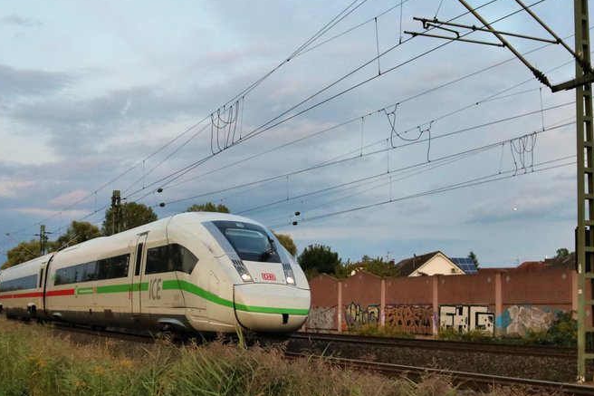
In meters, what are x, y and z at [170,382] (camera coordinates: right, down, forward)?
(-1.37, 2.01, 7.69)

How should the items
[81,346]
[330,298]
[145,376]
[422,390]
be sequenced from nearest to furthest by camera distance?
[422,390], [145,376], [81,346], [330,298]

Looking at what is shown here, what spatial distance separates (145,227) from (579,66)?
11.2m

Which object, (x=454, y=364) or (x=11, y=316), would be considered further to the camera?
(x=11, y=316)

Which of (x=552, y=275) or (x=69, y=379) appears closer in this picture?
(x=69, y=379)

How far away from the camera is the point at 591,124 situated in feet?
48.0

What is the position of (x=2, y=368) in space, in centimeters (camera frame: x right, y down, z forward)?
(-641, 371, 1513)

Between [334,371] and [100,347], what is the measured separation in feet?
23.2

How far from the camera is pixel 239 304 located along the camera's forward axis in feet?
47.8

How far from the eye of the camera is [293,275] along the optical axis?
52.9 ft

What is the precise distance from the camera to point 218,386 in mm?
7038

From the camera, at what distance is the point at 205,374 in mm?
7401

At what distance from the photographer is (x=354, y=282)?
3844 centimetres

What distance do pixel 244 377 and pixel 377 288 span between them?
30039mm

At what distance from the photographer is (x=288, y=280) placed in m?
15.8

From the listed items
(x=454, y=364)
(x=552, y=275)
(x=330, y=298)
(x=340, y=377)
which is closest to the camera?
(x=340, y=377)

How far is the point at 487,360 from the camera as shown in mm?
17935

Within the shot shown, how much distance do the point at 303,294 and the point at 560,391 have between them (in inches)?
314

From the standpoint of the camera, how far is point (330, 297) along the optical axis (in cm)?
3994

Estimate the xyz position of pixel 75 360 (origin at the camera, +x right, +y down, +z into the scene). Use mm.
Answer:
(-3390, 2487, 10739)

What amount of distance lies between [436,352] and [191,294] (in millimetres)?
6883

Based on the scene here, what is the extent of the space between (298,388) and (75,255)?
21517 mm
